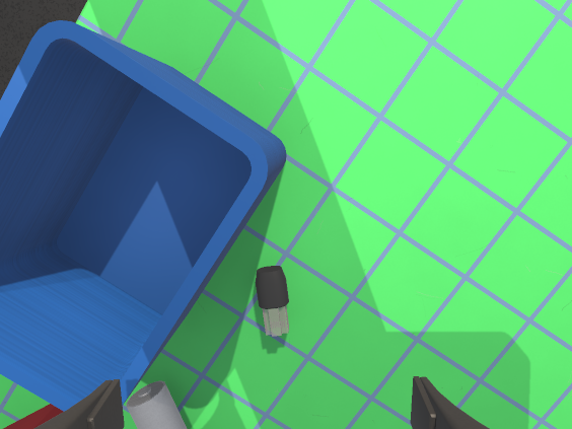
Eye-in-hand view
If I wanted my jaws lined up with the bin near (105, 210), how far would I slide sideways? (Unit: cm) Roughly 8.7 centimetres left for the bin near (105, 210).
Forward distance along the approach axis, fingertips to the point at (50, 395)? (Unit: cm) About 1.0 centimetres.
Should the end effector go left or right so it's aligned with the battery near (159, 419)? Left, that's it.
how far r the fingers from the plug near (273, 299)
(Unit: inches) Distance is 3.0 inches.
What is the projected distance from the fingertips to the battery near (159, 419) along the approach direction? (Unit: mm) 69 millimetres or so.
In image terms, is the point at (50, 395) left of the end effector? Yep.
